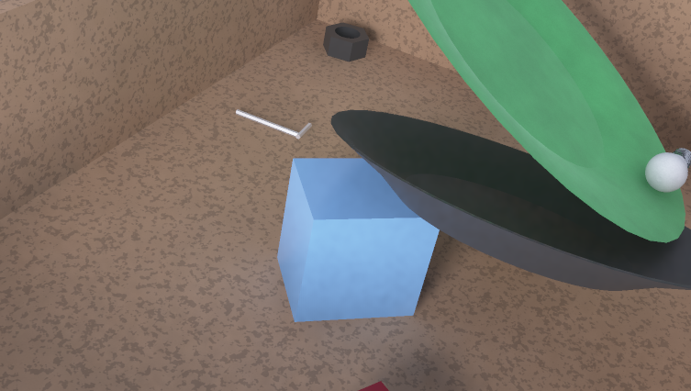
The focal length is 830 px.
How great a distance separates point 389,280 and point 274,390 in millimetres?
81

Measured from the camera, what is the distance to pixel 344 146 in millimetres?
564

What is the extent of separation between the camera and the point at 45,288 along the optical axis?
16.18 inches

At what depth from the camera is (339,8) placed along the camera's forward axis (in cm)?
70.7

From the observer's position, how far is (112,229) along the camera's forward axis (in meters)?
0.46

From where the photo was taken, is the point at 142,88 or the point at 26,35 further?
the point at 142,88

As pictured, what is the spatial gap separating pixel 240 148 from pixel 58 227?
0.446 feet

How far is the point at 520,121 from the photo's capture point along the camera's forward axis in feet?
1.26

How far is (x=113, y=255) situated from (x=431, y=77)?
1.071 feet

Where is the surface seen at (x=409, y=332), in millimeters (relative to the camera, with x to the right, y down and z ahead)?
(33, 71, 430)

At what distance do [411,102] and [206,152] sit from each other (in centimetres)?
17.7

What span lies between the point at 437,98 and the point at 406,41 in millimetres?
77

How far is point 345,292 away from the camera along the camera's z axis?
41.8cm

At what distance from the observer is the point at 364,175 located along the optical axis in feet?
1.38

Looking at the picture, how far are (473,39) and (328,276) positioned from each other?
0.14 metres

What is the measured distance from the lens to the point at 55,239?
1.447 feet

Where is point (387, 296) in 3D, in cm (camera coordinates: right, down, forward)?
(2.2, 5.2, 42.7)

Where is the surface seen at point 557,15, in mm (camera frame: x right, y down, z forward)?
(132, -112, 518)

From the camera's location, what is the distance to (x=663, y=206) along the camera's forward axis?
1.405ft
